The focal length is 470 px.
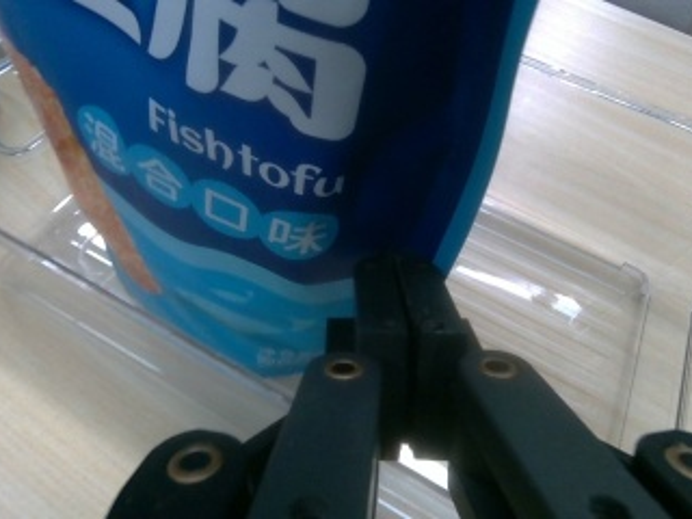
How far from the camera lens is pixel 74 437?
6.54 inches

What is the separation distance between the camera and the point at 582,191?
255mm

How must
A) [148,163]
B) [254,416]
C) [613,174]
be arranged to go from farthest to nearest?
[613,174] → [254,416] → [148,163]

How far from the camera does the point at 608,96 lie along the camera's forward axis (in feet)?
0.976

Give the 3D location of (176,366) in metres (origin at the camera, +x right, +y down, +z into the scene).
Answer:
(-0.066, 0.042, 0.183)

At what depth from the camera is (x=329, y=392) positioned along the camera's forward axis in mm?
66

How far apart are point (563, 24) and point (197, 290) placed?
33.1 centimetres

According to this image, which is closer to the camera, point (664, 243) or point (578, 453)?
point (578, 453)

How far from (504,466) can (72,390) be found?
171 millimetres

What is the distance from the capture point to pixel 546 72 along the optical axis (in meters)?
0.306

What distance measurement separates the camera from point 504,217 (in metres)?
0.239

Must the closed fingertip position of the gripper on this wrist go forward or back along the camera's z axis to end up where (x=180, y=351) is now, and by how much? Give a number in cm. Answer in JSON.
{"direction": "forward", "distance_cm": 7.4}

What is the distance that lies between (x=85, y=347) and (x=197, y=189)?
0.108 metres

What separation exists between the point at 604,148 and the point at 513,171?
2.57 inches

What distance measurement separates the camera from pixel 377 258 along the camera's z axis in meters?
0.108

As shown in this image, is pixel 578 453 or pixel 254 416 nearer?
pixel 578 453

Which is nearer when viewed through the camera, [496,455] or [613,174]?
[496,455]

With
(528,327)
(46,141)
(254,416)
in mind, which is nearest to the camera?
(254,416)

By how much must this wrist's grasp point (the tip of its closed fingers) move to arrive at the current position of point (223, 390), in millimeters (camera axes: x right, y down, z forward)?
(-56, 44, 68)

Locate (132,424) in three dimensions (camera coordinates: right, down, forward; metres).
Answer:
(-0.077, 0.060, 0.170)

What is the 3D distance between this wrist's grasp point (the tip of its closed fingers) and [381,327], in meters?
0.033

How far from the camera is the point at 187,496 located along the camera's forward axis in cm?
5.1

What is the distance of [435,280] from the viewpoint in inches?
3.68

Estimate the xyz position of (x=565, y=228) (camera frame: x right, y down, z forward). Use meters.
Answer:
(0.113, -0.016, 0.241)

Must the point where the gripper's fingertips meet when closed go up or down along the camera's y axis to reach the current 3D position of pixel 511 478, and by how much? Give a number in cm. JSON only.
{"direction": "down", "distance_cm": 1.9}

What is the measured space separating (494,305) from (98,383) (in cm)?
16.6

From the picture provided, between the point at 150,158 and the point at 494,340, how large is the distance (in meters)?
0.155
